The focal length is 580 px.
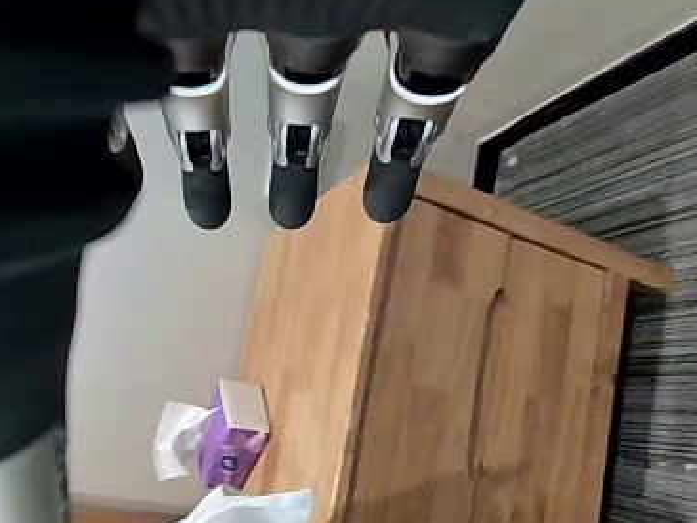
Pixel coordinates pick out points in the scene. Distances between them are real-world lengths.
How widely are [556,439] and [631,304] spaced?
23.2 cm

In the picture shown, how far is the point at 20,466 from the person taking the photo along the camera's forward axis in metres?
0.068

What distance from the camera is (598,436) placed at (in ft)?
2.434

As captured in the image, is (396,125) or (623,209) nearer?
(396,125)

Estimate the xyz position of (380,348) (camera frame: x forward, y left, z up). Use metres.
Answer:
(0.577, -0.032, -0.086)

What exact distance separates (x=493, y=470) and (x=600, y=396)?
0.194m

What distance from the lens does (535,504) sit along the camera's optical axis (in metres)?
0.670

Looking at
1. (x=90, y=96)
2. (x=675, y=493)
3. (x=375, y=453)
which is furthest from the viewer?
(x=675, y=493)

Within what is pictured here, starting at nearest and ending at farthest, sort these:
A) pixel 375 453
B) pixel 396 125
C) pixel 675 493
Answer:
pixel 396 125 → pixel 375 453 → pixel 675 493

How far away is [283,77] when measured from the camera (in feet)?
0.469

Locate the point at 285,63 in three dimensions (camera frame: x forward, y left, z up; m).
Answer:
(0.138, 0.015, 0.044)

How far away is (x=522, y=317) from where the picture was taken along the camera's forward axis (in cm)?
69.2

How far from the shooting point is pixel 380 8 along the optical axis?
7.2 cm

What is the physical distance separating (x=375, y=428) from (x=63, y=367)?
1.705 ft

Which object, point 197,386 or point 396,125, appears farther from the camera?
point 197,386

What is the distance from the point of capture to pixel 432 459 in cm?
59.7

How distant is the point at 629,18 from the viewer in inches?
36.22

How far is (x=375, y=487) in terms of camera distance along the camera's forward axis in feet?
1.817

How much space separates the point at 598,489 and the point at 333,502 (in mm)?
380

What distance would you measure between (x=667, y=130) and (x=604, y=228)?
140mm

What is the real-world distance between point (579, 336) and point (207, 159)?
676 millimetres

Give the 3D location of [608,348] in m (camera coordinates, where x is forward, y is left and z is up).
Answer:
(0.770, -0.318, -0.112)

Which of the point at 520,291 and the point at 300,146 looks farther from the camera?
the point at 520,291
